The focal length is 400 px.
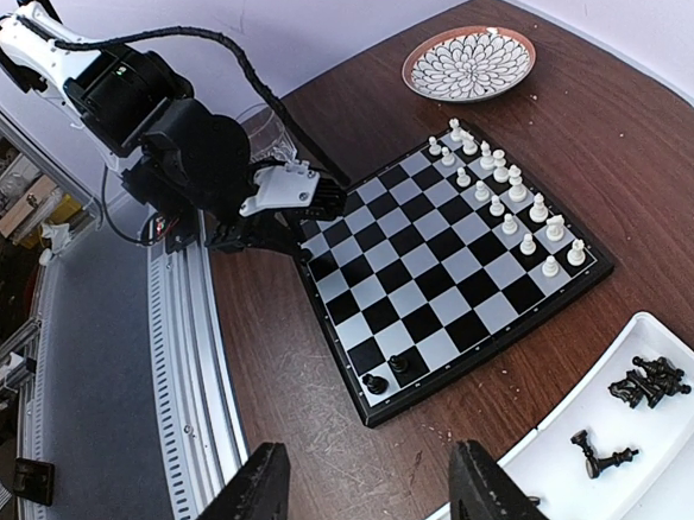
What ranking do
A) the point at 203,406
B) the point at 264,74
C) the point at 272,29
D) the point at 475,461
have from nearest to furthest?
the point at 475,461, the point at 203,406, the point at 272,29, the point at 264,74

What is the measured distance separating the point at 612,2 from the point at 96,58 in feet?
2.22

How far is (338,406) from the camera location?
38.7 cm

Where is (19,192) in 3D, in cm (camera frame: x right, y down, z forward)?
(-85.1, -16.5, 79.8)

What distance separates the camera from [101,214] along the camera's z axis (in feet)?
2.67

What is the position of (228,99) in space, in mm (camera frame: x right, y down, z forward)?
(-247, -330, 766)

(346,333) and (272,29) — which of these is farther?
(272,29)

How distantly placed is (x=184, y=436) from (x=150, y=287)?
267 millimetres

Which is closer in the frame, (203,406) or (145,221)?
(203,406)

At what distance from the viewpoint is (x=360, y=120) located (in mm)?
607

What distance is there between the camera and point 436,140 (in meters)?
0.50

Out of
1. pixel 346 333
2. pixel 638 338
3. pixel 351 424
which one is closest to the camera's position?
pixel 638 338

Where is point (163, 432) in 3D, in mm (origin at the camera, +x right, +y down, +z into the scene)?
(-235, 221, 447)

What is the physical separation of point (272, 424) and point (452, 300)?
0.23 metres

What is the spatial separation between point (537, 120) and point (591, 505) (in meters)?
0.45

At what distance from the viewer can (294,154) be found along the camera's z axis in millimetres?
621

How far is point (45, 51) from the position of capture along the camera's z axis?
0.27 metres

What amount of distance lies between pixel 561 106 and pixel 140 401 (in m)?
0.70

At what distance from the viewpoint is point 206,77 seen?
0.72 metres

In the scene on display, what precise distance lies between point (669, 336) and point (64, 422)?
2.699ft

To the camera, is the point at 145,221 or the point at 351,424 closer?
the point at 351,424

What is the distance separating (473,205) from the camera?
42.2 cm

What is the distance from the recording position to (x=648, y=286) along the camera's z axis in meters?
0.31
